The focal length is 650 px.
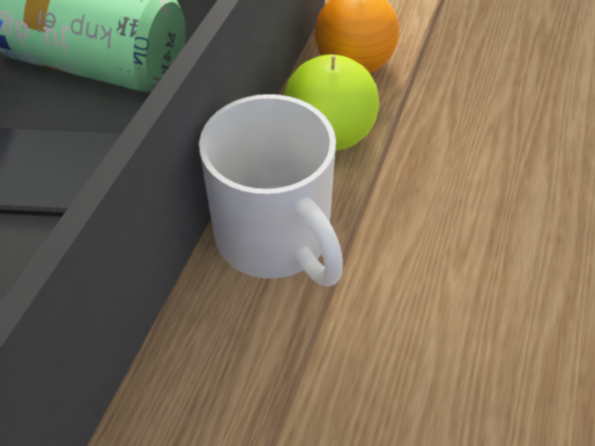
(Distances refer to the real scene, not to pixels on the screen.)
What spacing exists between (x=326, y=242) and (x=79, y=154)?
20.6 centimetres

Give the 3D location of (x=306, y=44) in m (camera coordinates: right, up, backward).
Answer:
(0.007, 0.147, -0.535)

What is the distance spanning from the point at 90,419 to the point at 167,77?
7.04 inches

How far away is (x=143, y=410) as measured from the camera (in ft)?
1.149

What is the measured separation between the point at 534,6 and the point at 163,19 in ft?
5.881

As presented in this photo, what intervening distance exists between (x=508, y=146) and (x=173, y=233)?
1399 mm

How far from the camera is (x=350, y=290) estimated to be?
1.373m

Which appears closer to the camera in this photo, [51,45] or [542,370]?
[51,45]

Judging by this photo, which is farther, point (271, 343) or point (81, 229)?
point (271, 343)

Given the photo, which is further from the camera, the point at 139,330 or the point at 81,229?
the point at 139,330

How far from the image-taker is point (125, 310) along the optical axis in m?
0.339

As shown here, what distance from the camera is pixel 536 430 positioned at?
119.6cm

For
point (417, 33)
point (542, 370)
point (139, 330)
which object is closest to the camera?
point (139, 330)

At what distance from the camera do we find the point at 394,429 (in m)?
1.196

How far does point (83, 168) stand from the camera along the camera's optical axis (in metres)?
0.438

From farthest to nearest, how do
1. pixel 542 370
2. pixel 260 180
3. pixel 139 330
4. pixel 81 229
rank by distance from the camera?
pixel 542 370 > pixel 260 180 > pixel 139 330 > pixel 81 229

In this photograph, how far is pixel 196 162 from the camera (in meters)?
0.376

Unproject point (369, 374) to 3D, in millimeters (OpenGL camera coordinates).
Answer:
(139, -293, -1260)

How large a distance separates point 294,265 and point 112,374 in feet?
0.397

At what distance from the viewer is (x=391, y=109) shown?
490 millimetres

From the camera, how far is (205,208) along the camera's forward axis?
0.413 metres

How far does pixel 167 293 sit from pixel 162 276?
0.064 ft

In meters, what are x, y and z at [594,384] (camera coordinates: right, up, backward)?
(0.569, -0.309, -1.250)
